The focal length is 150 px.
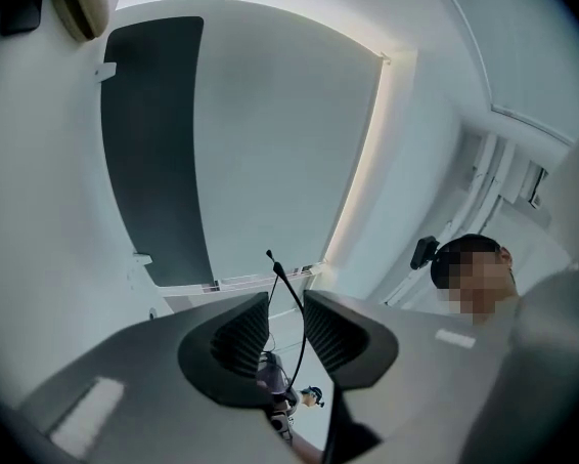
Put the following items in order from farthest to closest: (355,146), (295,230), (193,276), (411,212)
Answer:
(411,212), (295,230), (355,146), (193,276)

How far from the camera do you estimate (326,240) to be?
1076mm

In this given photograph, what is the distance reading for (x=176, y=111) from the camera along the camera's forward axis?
0.816 feet

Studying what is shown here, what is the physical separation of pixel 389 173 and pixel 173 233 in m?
0.99

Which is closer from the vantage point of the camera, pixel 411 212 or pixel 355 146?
pixel 355 146

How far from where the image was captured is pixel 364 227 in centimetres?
88.7

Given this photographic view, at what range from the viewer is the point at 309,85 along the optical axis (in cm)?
45.2

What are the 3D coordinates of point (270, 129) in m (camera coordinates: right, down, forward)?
(-0.074, -0.394, 0.520)

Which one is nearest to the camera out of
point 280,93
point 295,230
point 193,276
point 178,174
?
point 178,174

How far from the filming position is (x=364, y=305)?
8.1cm

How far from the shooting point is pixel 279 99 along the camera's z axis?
459mm

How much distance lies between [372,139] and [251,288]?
1316 mm

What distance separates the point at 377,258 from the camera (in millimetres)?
1278

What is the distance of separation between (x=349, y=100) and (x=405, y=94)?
11.67 inches

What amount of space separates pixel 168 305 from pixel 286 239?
0.73 metres

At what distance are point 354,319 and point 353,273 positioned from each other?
50.92 inches

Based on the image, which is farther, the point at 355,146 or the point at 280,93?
the point at 355,146

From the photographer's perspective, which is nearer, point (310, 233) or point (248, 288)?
point (310, 233)

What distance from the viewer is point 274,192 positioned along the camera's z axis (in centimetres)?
69.7

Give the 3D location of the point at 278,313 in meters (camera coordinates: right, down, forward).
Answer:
(-0.121, 0.932, 1.654)

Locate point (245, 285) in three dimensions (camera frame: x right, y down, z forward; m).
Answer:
(-0.342, 0.414, 1.146)

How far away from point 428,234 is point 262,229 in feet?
5.63

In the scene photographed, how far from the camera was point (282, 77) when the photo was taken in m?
0.41
